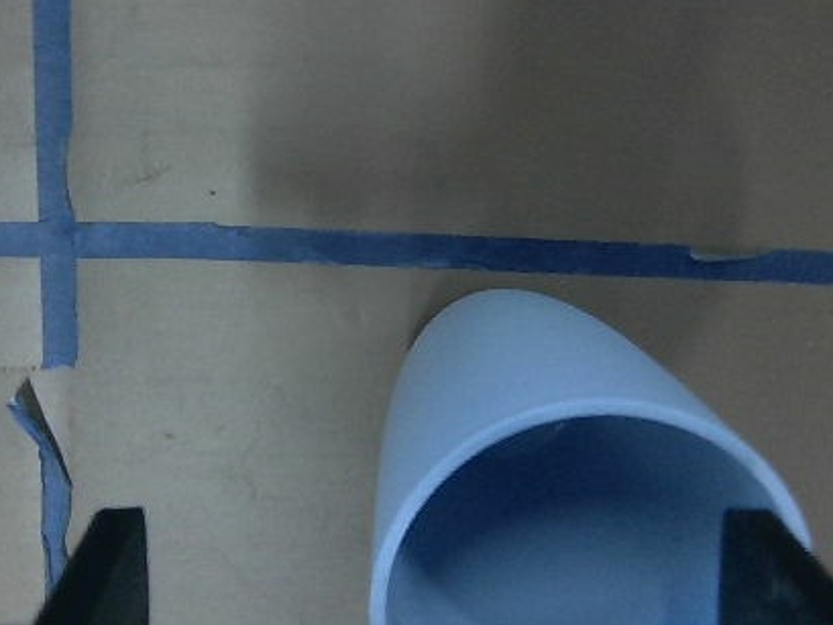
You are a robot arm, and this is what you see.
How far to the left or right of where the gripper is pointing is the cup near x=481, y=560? 1.9 cm to the right.
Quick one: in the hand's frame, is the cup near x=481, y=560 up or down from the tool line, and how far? 4.4 cm down.
